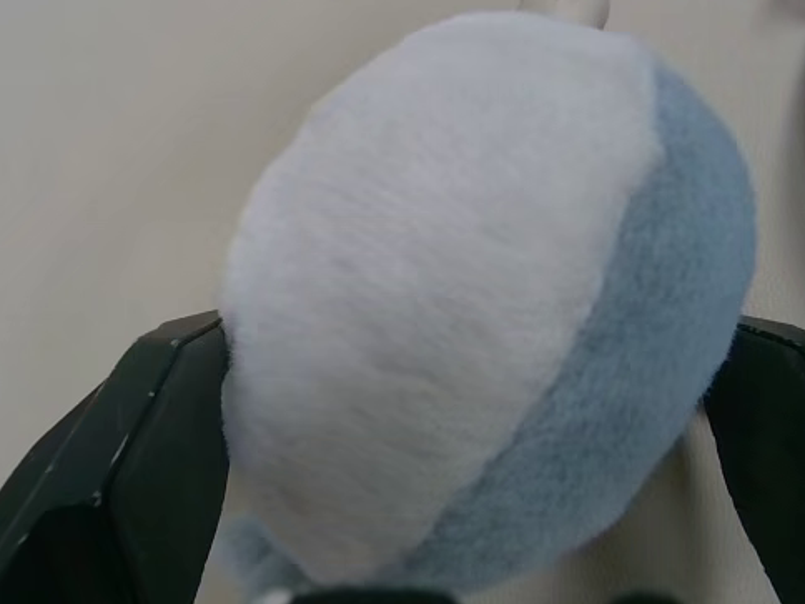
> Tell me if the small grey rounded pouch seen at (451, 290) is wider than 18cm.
No.
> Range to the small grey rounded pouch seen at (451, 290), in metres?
Approximately 0.072m.
